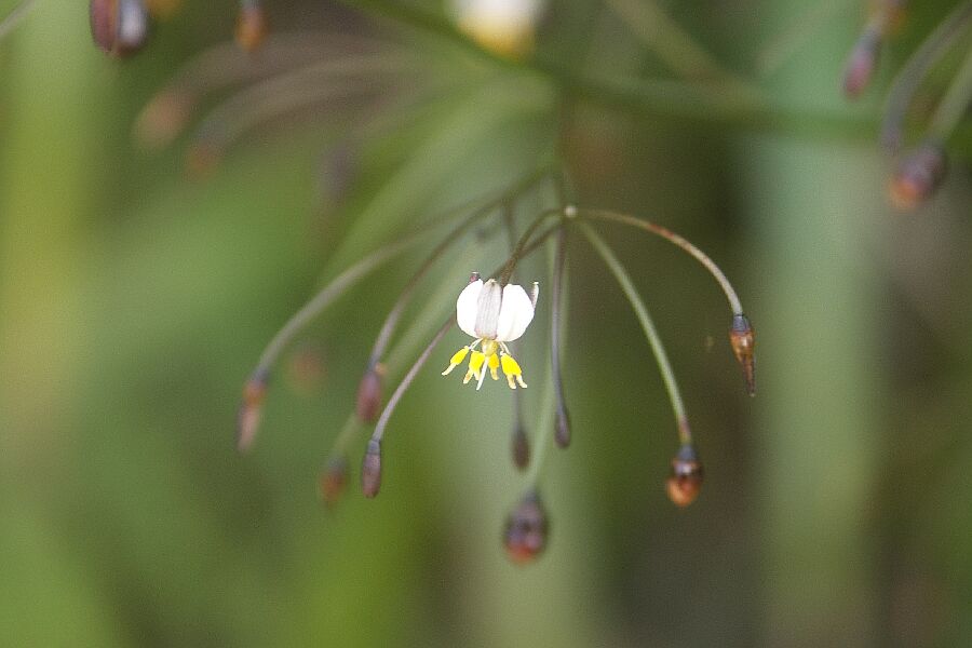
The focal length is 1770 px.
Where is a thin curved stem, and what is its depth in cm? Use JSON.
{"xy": [646, 328], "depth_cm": 14.2}
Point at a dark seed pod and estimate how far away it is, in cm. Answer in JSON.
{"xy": [251, 409], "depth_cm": 16.0}
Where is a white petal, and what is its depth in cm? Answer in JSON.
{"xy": [469, 308], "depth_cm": 13.9}
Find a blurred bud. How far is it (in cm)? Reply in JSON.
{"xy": [744, 349], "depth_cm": 13.8}
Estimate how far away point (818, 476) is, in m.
0.215
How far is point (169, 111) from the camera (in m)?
0.203
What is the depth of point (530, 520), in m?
0.151
